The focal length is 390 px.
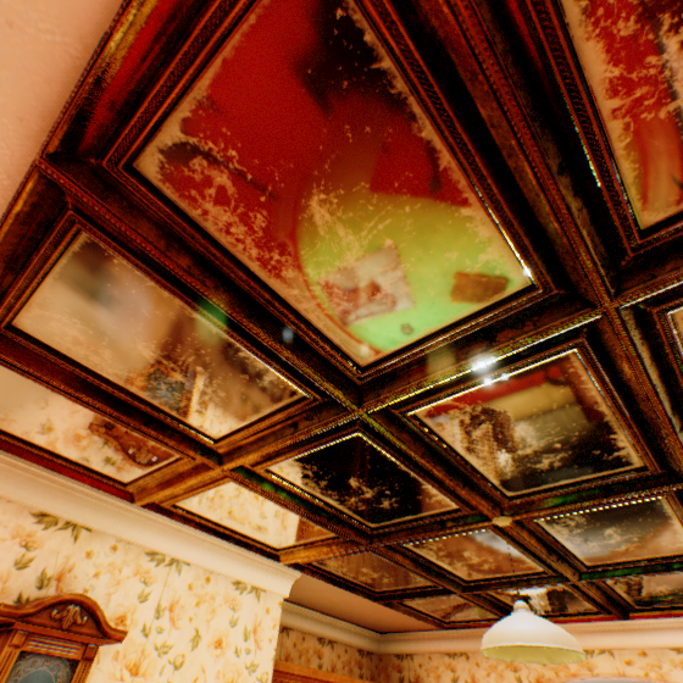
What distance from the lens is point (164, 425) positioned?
2.00 metres

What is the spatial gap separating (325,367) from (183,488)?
63.7 inches

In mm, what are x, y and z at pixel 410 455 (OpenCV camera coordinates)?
(344, 576, 1978)

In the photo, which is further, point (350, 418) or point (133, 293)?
point (350, 418)

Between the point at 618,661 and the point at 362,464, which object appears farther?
the point at 618,661

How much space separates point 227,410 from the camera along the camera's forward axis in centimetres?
190

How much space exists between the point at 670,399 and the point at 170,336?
79.8 inches

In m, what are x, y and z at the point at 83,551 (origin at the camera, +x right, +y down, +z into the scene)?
(-1.72, 1.40, 2.54)

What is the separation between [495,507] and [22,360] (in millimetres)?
2596

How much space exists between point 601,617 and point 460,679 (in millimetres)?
1954

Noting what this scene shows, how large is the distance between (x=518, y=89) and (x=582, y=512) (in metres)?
2.48

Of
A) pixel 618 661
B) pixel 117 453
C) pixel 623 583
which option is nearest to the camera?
pixel 117 453

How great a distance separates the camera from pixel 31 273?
1341 millimetres

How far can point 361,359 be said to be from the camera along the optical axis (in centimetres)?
158

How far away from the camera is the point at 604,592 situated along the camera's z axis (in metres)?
3.46

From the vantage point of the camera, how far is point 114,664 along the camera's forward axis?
2420 millimetres

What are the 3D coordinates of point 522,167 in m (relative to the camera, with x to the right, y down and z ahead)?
(0.45, -0.43, 0.98)

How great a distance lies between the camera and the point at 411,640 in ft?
17.4

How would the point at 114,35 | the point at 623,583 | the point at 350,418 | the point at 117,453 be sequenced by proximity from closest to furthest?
1. the point at 114,35
2. the point at 350,418
3. the point at 117,453
4. the point at 623,583

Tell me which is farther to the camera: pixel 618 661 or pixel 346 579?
pixel 618 661

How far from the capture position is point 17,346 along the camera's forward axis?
1.63m

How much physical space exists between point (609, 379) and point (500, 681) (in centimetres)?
486

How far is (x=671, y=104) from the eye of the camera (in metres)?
0.91
